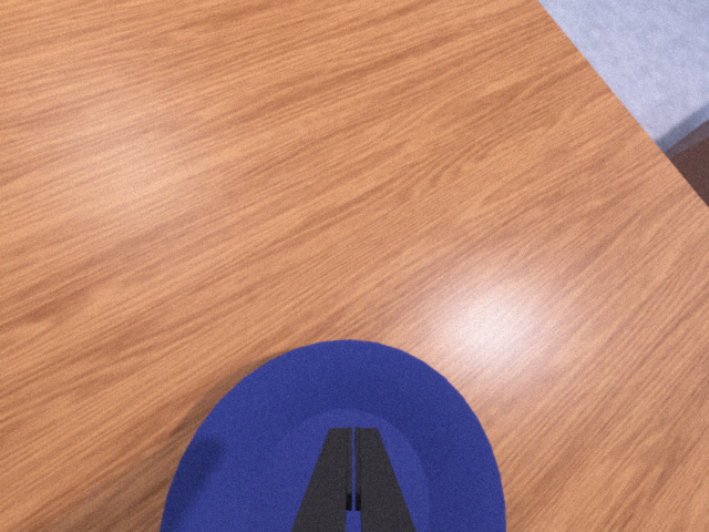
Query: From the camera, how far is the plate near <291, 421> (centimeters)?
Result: That's 19.7 centimeters.
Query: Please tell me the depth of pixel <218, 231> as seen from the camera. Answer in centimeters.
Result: 22.3 centimeters.
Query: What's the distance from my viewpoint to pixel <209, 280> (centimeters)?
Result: It's 21.4 centimeters away.
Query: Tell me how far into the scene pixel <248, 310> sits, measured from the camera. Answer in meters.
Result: I'd estimate 0.214 meters.
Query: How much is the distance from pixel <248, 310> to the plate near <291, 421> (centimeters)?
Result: That's roughly 6.6 centimeters.
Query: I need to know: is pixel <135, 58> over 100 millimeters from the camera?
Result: yes
